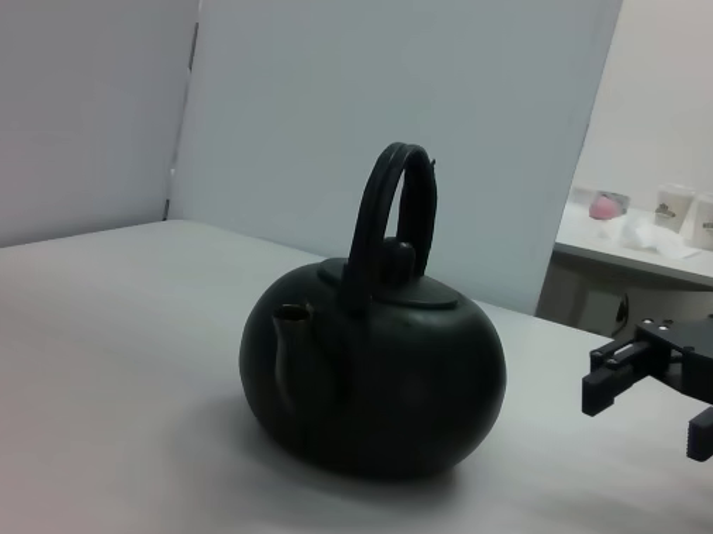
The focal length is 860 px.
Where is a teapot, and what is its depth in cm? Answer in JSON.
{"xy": [372, 365], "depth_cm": 37.6}
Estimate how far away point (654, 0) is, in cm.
210.0
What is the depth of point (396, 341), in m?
0.381
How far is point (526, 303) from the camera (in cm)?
82.9
